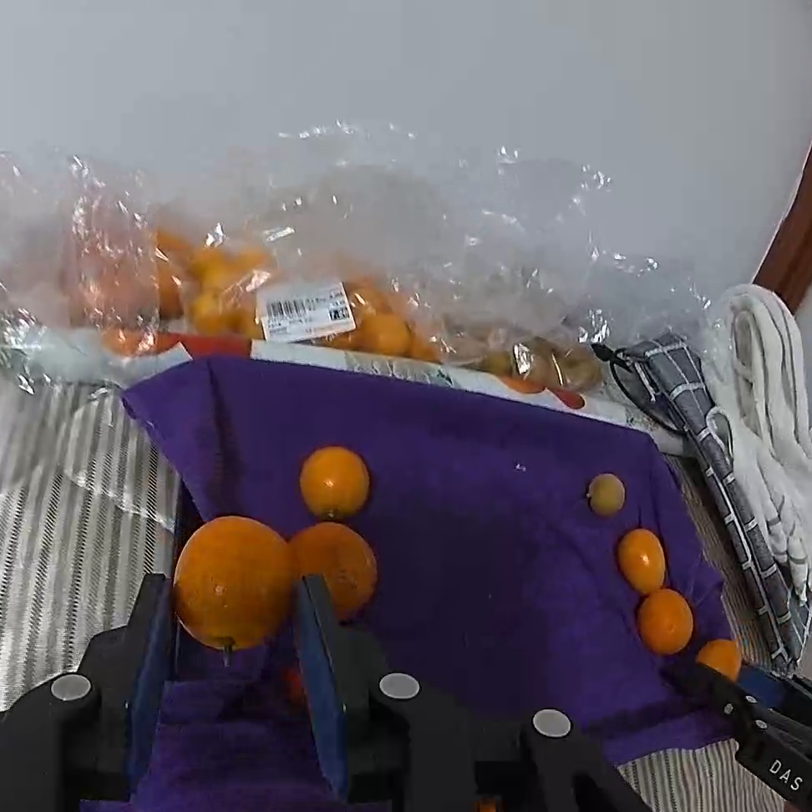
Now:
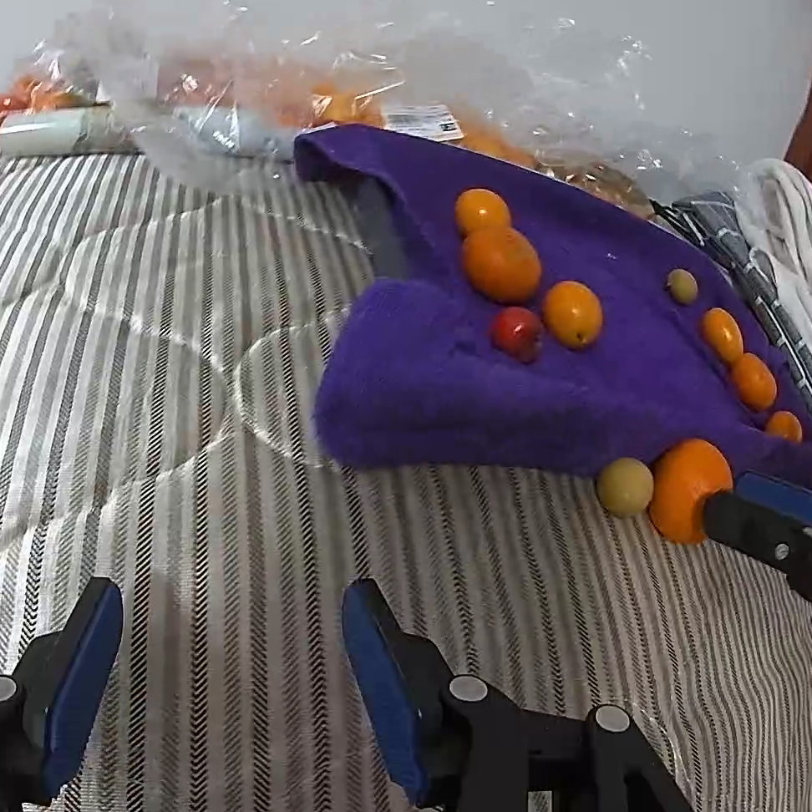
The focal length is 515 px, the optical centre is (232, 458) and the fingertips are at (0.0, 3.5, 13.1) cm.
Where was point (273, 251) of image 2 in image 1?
[76, 554]
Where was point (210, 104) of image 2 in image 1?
[43, 329]
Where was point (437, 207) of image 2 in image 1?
[277, 482]
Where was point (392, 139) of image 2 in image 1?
[242, 372]
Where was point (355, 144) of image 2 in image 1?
[181, 404]
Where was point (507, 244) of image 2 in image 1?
[339, 550]
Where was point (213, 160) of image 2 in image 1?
[50, 393]
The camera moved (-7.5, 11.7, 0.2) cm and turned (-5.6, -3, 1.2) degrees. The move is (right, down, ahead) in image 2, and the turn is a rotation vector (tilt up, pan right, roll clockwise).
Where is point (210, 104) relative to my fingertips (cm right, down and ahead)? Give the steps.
In image 1: (43, 329)
Lens distortion: too large to triangulate
Depth ≈ 24.8 cm
Right of the camera ≈ -1.3 cm
Down from the camera ≈ -20.6 cm
Offset = (right, down, depth) - fingertips = (-1.3, -20.6, 24.8) - (0.0, 3.5, 13.1) = (-1.3, -24.1, 11.7) cm
Between the fingers? no
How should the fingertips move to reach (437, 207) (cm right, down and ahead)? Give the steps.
In image 1: (277, 482)
Lens distortion: too large to triangulate
Depth ≈ 25.0 cm
Right of the camera ≈ 11.6 cm
Down from the camera ≈ -14.2 cm
Offset = (right, down, depth) - fingertips = (11.6, -14.2, 25.0) - (0.0, 3.5, 13.1) = (11.6, -17.7, 11.9) cm
Between the fingers? no
